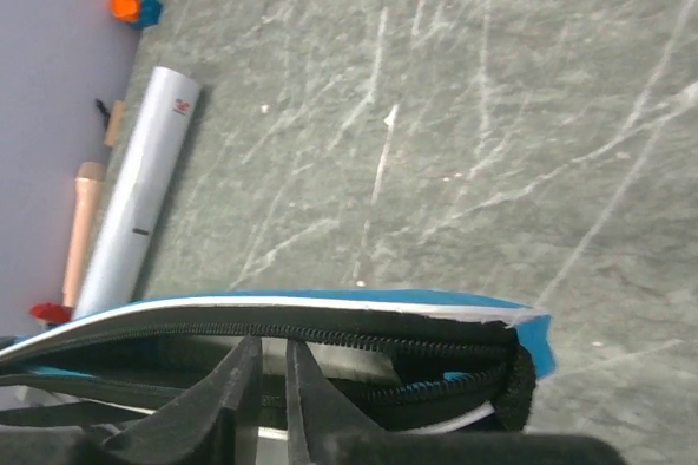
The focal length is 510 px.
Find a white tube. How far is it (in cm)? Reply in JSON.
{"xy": [173, 89], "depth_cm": 64.6}
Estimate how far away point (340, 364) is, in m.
0.165
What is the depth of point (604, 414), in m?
0.348
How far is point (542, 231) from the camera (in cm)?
39.1
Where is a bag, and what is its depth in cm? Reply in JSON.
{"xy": [438, 357], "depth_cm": 14.7}
